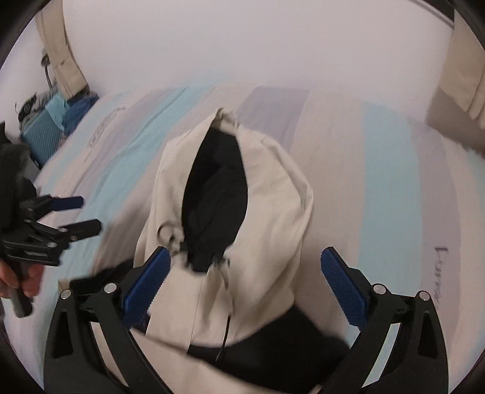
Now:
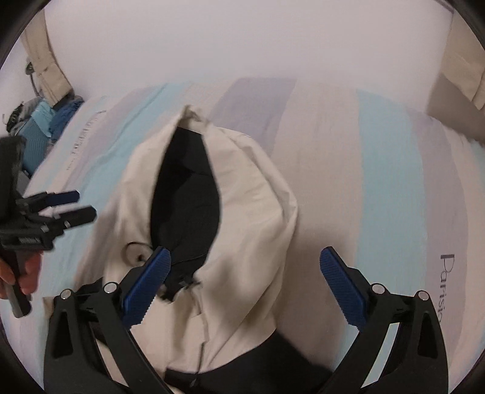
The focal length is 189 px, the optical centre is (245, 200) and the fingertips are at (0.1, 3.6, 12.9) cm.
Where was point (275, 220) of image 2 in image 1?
[295, 208]
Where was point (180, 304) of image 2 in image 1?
[209, 280]
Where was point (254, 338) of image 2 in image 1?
[275, 311]
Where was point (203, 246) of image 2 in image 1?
[231, 228]
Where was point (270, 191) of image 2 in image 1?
[291, 183]
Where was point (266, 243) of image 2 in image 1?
[286, 227]
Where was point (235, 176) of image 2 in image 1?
[261, 170]
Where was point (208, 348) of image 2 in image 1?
[233, 320]
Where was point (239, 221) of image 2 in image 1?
[263, 207]
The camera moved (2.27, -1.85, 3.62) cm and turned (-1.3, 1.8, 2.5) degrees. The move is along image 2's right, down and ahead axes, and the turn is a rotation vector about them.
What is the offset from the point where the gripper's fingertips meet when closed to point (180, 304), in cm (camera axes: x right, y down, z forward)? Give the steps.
In image 1: (209, 280)
Lens distortion: too large to triangulate
Estimated depth ≈ 16.3 cm
Right of the camera ≈ -6.6 cm
Down from the camera ≈ 10.7 cm
From the fingertips = (right, down, depth) - fingertips = (-6.6, 10.7, 16.3) - (0.1, 3.6, 12.9) = (-6.7, 7.1, 3.4) cm
Is that point where the fingertips would close? no
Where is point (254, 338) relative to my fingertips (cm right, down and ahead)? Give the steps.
In image 1: (275, 311)
Lens distortion: too large to triangulate
Estimated depth ≈ 14.4 cm
Right of the camera ≈ 0.9 cm
Down from the camera ≈ 13.3 cm
From the fingertips = (right, down, depth) - fingertips = (0.9, 13.3, 14.4) - (0.1, 3.6, 12.9) = (0.8, 9.7, 1.5) cm
Is that point where the fingertips would close? no
